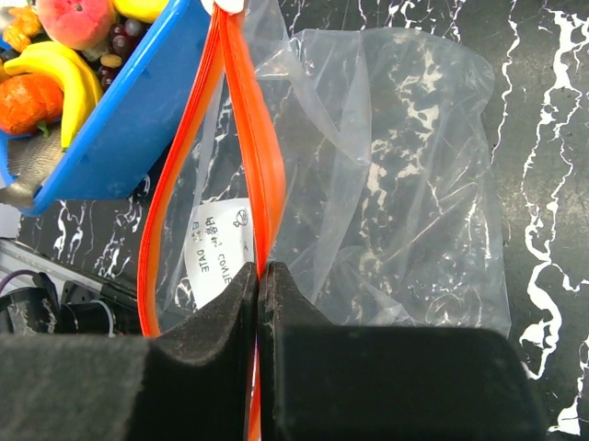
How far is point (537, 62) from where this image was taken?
31.8 centimetres

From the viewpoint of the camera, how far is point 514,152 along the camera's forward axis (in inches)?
12.55

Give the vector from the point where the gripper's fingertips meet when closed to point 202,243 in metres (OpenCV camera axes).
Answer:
(-0.093, 0.007, 0.306)

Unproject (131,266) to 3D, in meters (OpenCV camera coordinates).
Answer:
(-0.210, 0.060, 0.504)

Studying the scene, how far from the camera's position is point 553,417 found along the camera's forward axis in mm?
289

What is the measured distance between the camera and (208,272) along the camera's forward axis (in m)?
0.448

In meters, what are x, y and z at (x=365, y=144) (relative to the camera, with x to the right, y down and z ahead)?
(0.066, -0.071, 0.377)

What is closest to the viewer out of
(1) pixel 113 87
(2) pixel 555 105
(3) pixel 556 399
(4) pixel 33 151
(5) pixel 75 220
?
(3) pixel 556 399

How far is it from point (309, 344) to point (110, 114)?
0.393 m

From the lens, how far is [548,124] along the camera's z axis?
1.017 feet

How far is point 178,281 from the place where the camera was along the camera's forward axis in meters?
0.466

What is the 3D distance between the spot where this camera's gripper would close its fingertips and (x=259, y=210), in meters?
0.027

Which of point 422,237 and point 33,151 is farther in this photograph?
point 33,151

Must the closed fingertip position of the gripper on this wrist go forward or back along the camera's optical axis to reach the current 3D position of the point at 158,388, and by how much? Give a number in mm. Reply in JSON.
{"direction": "back", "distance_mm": 105}

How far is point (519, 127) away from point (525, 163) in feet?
0.099

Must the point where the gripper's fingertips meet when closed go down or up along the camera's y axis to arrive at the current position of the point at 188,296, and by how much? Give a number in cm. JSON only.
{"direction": "down", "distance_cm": 6.9}

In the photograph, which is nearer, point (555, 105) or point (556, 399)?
point (556, 399)

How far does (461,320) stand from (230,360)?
0.956 ft

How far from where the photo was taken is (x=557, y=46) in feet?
1.026

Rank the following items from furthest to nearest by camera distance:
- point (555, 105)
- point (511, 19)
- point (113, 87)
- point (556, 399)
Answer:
point (113, 87) → point (511, 19) → point (555, 105) → point (556, 399)

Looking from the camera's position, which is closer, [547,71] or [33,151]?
[547,71]

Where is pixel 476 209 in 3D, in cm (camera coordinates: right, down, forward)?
(14.7, -0.9, 32.7)

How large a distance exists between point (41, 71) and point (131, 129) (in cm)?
15.5

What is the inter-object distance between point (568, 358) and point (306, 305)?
0.922 ft

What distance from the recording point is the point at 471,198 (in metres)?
0.330

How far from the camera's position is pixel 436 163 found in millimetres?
345

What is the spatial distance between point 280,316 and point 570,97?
32.2 cm
